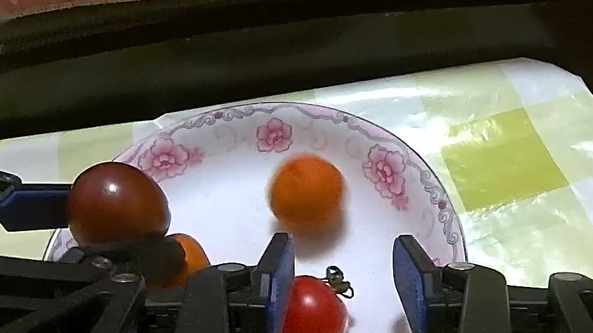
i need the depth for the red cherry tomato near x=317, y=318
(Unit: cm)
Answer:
16.1
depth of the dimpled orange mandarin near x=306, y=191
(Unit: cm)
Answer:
19.9
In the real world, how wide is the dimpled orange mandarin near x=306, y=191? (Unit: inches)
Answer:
1.3
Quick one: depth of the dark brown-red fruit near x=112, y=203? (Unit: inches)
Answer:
6.4
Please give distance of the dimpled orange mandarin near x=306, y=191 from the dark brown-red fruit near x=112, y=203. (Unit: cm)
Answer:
7.8
